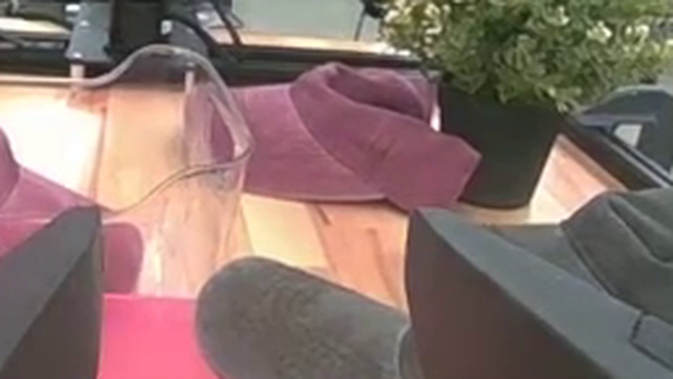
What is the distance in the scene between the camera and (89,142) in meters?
0.601

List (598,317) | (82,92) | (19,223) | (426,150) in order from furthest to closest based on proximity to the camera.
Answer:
1. (82,92)
2. (426,150)
3. (19,223)
4. (598,317)

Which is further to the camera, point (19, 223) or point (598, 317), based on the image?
point (19, 223)

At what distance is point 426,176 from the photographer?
56.1 cm

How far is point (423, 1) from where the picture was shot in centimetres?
52.2

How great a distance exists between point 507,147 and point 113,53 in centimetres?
35.7

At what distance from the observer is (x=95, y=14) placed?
2.699 ft

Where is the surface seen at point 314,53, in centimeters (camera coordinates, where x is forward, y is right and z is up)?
(83.3, -2.3, 13.4)

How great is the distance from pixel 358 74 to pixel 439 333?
499 millimetres

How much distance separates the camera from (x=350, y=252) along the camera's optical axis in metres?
0.519

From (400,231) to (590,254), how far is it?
0.125 meters

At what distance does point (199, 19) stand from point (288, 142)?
252 mm

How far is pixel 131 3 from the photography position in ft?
2.335

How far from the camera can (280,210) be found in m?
0.554

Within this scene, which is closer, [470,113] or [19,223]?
[19,223]

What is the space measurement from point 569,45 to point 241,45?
1.252 feet

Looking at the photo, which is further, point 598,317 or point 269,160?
point 269,160

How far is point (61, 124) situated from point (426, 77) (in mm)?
273

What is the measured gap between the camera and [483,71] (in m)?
0.531

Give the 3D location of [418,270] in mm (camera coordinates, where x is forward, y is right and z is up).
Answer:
(107, 9, -9)

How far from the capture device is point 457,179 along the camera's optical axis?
562 millimetres

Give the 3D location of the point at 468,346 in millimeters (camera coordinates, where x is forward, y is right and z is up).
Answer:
(94, 13, -16)

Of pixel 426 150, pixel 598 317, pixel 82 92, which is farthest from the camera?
pixel 82 92
